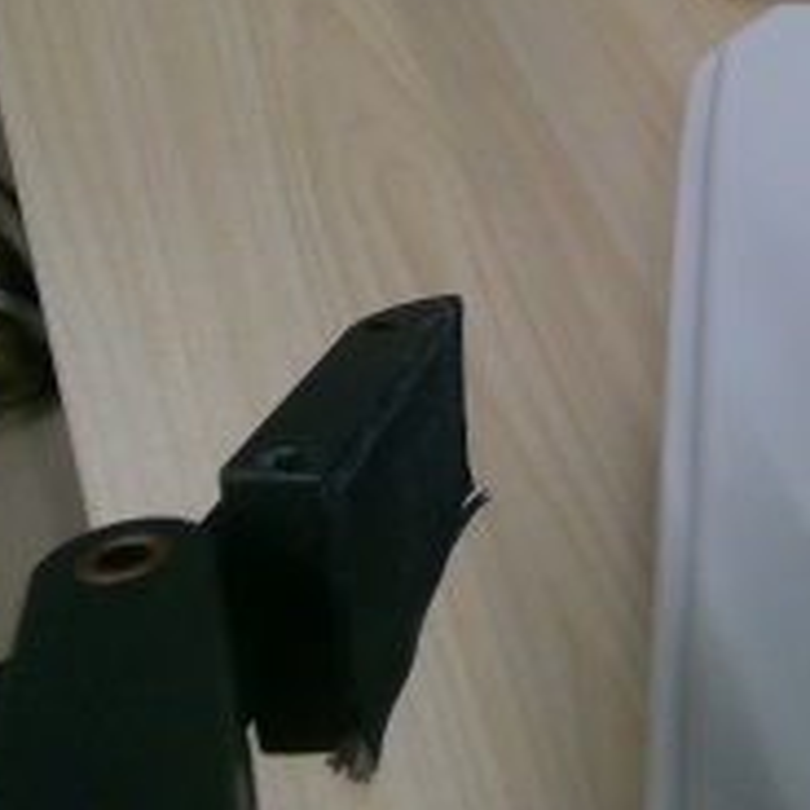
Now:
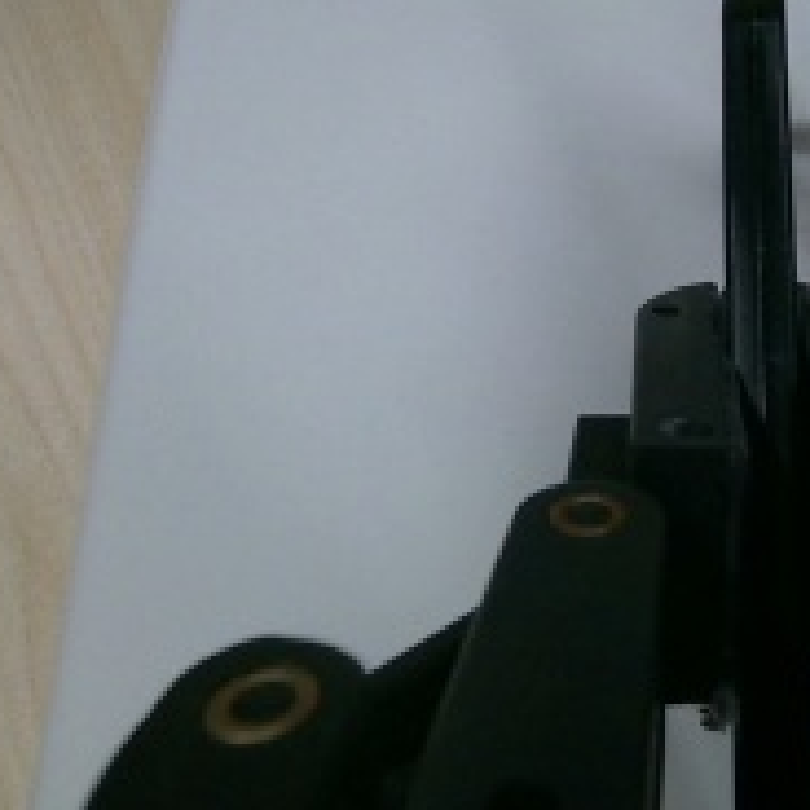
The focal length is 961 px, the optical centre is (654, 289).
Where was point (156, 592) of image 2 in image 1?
[770, 664]
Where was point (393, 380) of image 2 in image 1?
out of view
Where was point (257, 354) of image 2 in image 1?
out of view
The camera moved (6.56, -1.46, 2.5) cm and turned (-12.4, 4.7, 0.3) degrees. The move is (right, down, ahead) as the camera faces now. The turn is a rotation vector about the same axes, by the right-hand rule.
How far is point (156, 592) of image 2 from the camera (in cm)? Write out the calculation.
In image 1: (770, 664)
Lens distortion: small
Without the rotation = (770, 664) rotated by (12.4, -4.7, -0.3) degrees = (687, 438)
Disparity in x = 687 - 156 = 531 px
Pixels from centre = 687 - 654 = 33 px
Depth = (focal length * move right - pixels from centre * move ahead) / disparity = (961 * 6.56 - 33 * 2.5) / 531 = (6304.16 - 82.5) / 531 = 6221.66 / 531 = 11.7 cm
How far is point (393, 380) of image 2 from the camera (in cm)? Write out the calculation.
In image 1: out of view, so can't triangulate
Depth by eye ~ 12.6 cm
